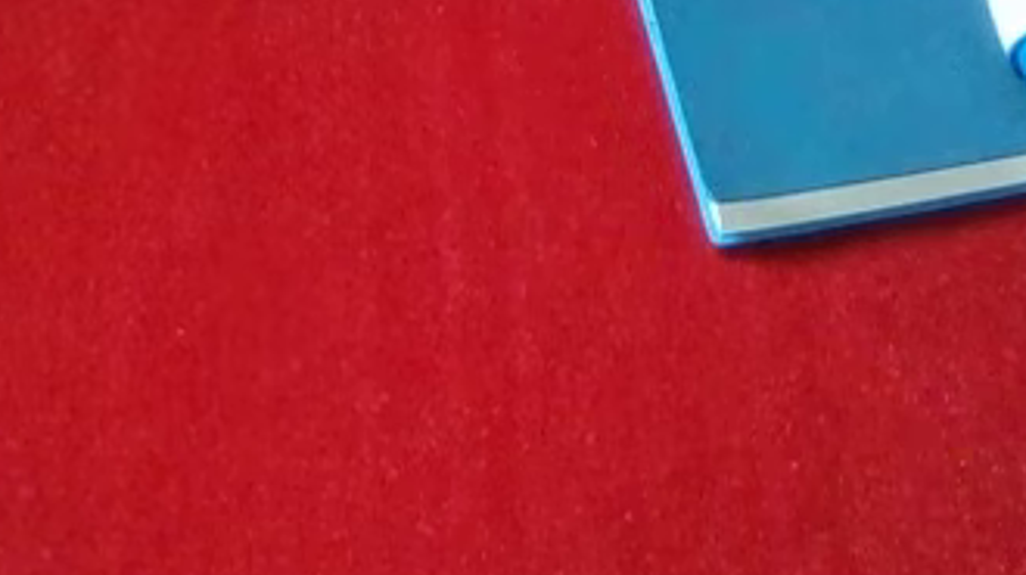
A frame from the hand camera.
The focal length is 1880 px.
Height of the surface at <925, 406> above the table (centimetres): 0.0
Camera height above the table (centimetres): 34.1
